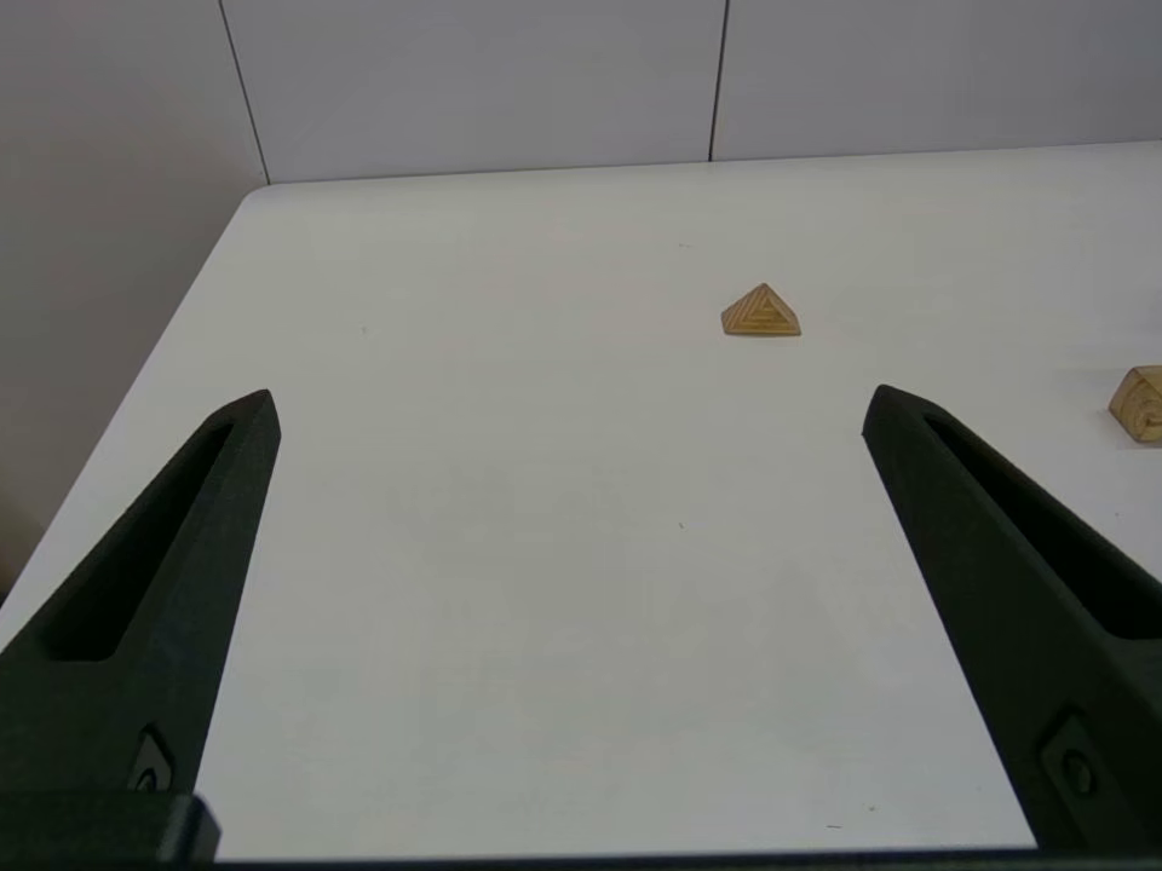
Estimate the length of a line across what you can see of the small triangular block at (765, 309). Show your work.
True size ≈ 4.0 cm
Edges: (725, 309), (791, 309)
Size in pixels = 791 - 725 = 66 px
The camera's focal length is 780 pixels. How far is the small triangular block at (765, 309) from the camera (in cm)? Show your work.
Depth = focal length × true size / size in pixels = 780 × 4.0 / 66 = 47.3 cm
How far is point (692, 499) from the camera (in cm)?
39.3
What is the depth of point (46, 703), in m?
0.066
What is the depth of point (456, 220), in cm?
63.1
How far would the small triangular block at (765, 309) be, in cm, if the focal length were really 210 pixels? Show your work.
Depth = focal length × true size / size in pixels = 210 × 4.0 / 66 = 12.7 cm
